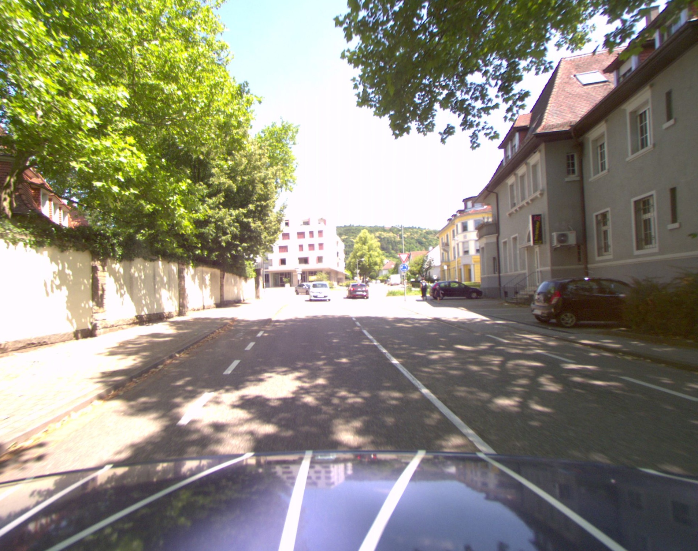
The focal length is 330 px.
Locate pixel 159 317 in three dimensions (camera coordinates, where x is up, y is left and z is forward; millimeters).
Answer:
(-1629, 7419, 12066)

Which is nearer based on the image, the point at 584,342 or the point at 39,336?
the point at 39,336

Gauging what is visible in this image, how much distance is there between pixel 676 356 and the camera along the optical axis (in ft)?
23.9

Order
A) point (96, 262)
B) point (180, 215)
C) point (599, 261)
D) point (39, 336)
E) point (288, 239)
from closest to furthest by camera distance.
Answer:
point (39, 336) < point (96, 262) < point (180, 215) < point (599, 261) < point (288, 239)

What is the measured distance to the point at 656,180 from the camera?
1322cm

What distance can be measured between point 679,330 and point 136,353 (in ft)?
38.3

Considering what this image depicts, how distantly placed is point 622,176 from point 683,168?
2885 millimetres

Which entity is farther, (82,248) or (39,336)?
(82,248)

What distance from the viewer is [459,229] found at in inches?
2120

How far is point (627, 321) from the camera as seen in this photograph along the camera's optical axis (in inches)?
346

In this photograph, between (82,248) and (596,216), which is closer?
(82,248)

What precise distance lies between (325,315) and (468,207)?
43.8 m

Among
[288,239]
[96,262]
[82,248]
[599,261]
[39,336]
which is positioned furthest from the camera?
[288,239]

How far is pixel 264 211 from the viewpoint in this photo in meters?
18.1

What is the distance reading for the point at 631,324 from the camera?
869 centimetres

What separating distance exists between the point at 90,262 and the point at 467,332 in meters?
11.5

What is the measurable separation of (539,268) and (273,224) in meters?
14.5

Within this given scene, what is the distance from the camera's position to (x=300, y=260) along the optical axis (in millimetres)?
77531

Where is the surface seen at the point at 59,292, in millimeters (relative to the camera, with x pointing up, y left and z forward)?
(-423, 7252, 7476)

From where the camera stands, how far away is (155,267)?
12013 millimetres

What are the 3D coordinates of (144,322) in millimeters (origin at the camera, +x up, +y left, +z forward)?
(-1674, 7339, 10994)

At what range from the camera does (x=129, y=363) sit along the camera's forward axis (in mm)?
6215

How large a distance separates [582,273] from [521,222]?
5.15 metres
